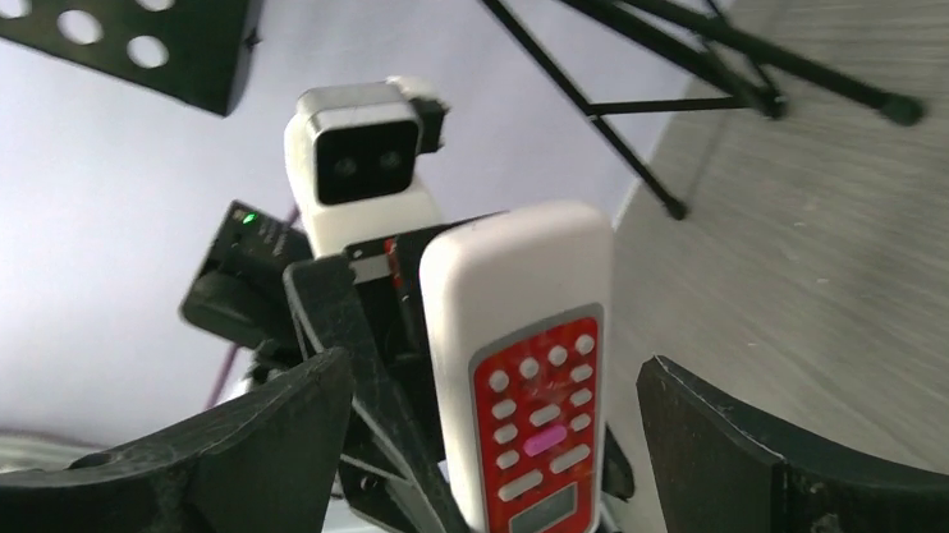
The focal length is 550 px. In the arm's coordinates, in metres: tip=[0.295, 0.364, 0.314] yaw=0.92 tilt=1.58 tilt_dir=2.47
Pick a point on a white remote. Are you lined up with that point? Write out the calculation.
White remote: pixel (516, 270)
Where the gripper would land if it went straight down: right of the picture
Error right in the picture ≈ 0.027 m (measured parallel to the ground, though from here the point appears left of the landing spot)
Error up in the picture ≈ 0.007 m
Picture right, in the arm's axes = (cos(yaw), sin(yaw)) = (cos(0.92), sin(0.92)) = (0.606, 0.796)
Picture up, in the arm's axes = (-sin(yaw), cos(yaw)) = (-0.796, 0.606)
Move = error right × picture right + error up × picture up = 0.027 × (0.606, 0.796) + 0.007 × (-0.796, 0.606) = (0.011, 0.026) m
Goal = tip + move = (0.295, 0.364) + (0.011, 0.026) = (0.306, 0.390) m
Distance to move = √(0.011² + 0.026²) = 0.028 m
Lined up (within 0.02 m)? 0.028 ≥ 0.02, so no
